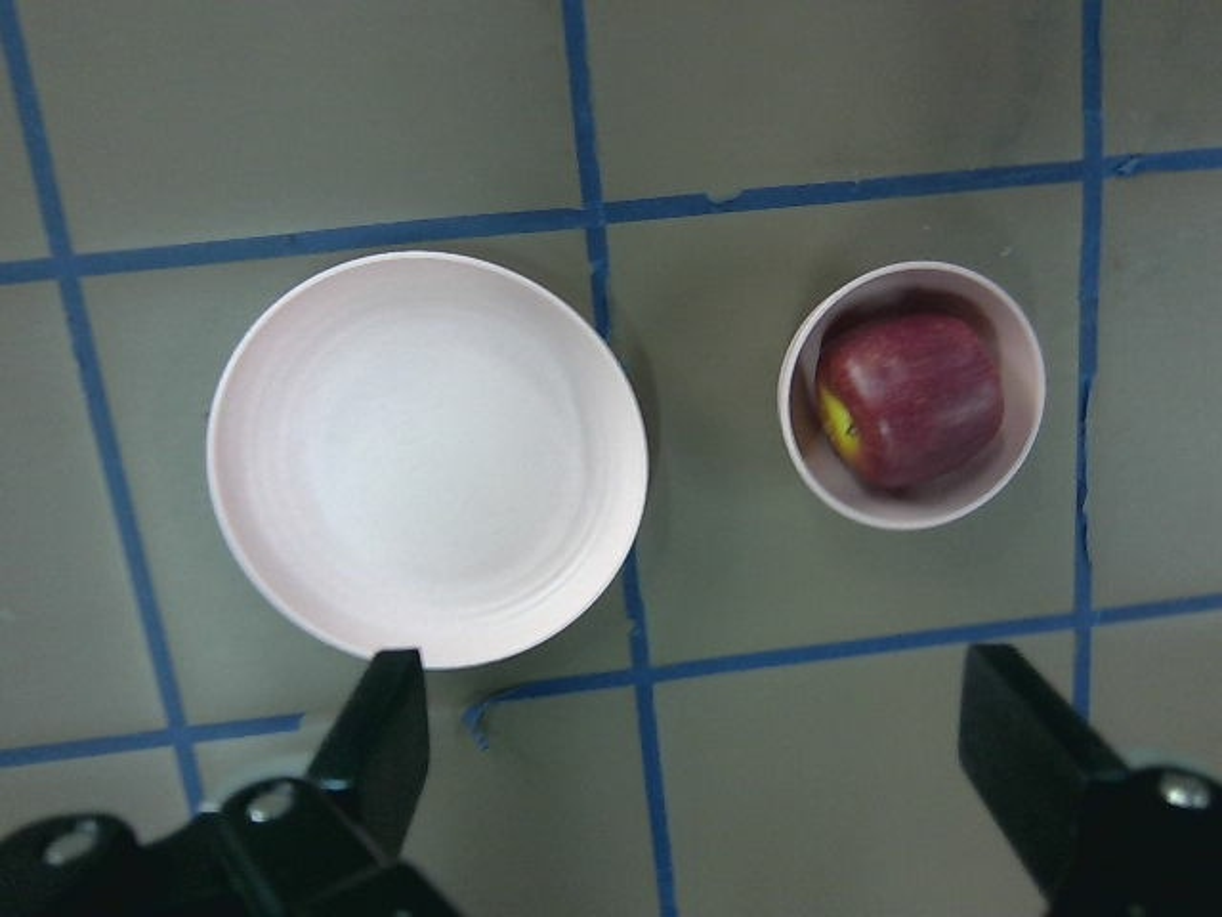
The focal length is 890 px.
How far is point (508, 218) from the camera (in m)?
0.41
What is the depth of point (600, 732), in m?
0.47
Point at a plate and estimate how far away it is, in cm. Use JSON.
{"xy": [430, 459], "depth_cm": 42.9}
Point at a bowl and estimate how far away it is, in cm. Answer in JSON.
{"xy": [913, 285], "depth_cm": 40.5}
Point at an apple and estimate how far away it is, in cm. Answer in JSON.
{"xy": [909, 405], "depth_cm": 38.3}
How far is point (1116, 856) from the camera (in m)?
0.09
